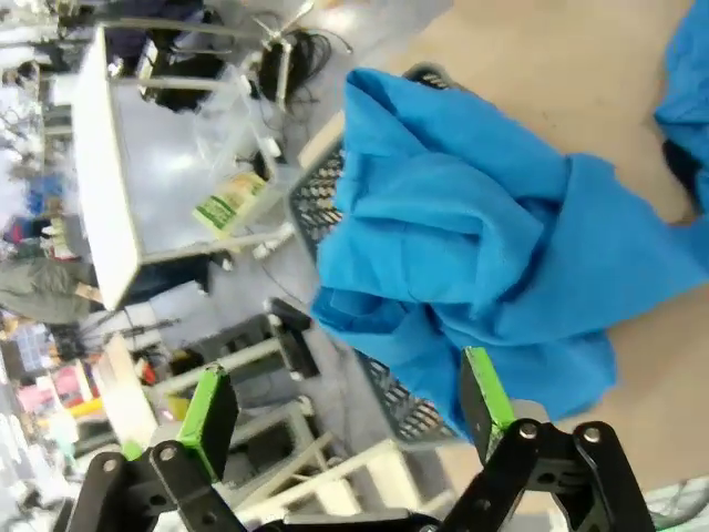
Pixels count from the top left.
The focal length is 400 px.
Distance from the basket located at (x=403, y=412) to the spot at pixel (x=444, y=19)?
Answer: 43.2 cm
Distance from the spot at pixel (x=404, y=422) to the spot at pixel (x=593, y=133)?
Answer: 34.2 cm
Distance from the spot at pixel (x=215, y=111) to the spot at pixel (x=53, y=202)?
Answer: 527.8 cm
